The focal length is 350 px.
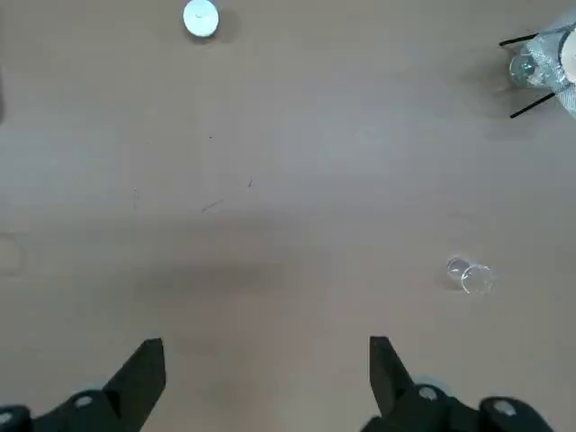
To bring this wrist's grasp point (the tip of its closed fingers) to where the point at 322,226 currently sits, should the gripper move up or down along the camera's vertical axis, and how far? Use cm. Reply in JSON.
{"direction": "up", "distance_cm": 4.0}

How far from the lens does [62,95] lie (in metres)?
0.56

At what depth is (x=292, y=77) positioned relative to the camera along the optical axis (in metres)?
0.56

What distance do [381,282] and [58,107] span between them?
0.61 m

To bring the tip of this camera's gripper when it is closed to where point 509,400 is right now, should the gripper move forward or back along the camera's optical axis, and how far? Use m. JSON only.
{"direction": "back", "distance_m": 0.063}

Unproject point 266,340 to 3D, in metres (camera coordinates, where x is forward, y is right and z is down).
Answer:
(0.616, -0.040, 0.218)

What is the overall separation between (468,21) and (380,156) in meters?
0.25

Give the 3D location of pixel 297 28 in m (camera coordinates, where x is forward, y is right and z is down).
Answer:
(0.550, 0.013, -0.300)

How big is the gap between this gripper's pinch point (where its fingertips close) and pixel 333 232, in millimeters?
445

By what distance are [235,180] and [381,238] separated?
0.27 meters

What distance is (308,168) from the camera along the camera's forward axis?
1.898 feet

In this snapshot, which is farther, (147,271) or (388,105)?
(147,271)

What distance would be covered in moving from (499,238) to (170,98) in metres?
0.60

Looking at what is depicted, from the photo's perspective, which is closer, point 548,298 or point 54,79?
point 54,79

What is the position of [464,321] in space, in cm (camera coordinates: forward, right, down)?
(61.0, 30.9, 18.4)

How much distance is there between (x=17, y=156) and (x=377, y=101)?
1.980 ft

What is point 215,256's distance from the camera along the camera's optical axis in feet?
1.96

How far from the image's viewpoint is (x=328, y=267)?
1.966 ft

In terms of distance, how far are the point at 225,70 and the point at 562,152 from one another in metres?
0.57

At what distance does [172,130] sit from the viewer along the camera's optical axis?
1.874ft

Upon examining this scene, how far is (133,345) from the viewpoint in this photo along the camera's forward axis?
618 mm

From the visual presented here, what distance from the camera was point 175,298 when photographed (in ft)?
1.99

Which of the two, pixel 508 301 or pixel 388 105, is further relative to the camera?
pixel 508 301

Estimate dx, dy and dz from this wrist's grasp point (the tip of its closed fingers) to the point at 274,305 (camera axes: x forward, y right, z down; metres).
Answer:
(0.452, -0.016, 0.099)

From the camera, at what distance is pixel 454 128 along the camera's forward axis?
569mm
